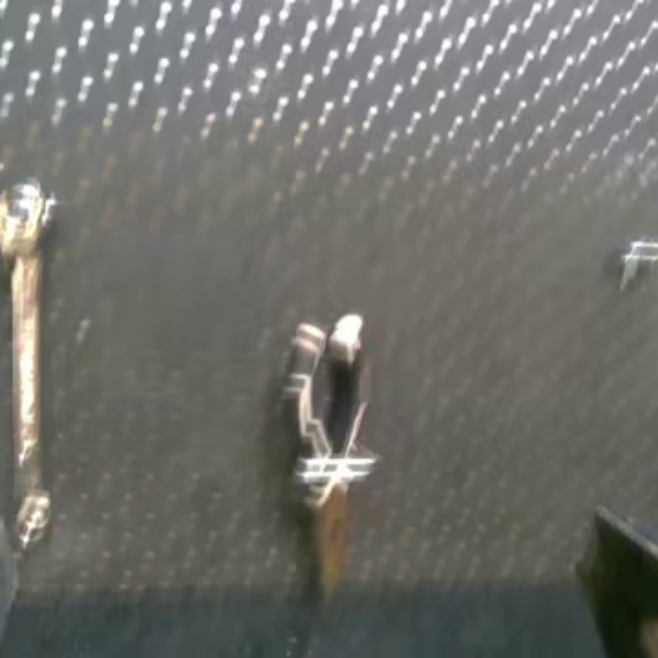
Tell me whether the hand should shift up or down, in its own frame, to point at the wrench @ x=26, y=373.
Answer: Down.
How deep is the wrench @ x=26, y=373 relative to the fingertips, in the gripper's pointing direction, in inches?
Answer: ~8 in.
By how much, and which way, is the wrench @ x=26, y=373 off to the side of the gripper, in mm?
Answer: 156 mm left.
